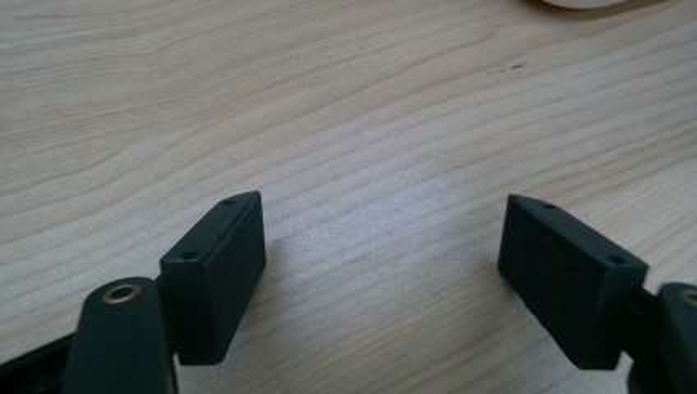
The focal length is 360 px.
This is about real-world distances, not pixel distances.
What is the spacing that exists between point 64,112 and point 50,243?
5.5cm

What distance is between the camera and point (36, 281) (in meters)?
0.103

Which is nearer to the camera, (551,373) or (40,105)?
(551,373)

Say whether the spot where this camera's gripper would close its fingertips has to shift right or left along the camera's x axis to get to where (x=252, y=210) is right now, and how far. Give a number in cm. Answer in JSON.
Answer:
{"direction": "left", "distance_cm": 3.3}

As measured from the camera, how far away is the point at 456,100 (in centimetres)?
13.9

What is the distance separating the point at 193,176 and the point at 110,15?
10.2cm

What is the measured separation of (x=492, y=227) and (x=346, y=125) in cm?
6.2

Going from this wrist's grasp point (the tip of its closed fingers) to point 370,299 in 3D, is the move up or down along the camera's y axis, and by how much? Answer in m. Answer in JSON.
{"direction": "down", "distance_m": 0.022}

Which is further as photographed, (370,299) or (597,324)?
(370,299)

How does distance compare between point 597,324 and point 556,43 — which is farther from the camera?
point 556,43

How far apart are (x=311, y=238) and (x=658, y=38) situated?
176 mm

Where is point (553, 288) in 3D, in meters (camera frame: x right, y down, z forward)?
(0.041, 0.018, 0.071)

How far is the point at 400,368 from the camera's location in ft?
0.306

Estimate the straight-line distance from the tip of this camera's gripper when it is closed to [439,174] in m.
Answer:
0.028

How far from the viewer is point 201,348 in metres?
0.066

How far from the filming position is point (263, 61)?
0.485 ft

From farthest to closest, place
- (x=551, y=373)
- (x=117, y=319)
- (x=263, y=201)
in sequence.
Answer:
(x=263, y=201) → (x=551, y=373) → (x=117, y=319)

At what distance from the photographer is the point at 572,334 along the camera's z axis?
0.066 meters

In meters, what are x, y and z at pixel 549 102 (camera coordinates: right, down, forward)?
(0.079, -0.037, 0.139)

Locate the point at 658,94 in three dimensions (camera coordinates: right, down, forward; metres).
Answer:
(0.123, -0.041, 0.141)

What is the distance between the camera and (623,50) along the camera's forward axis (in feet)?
0.503

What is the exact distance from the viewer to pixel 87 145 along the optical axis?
0.415 ft

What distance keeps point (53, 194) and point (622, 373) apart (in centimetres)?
17.1

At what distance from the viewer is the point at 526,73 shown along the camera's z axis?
14.6cm

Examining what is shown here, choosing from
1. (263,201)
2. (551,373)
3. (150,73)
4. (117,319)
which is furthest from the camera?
(150,73)

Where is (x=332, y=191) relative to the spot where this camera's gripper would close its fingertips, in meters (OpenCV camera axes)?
(-0.015, -0.009, 0.005)

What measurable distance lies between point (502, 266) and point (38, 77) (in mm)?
186
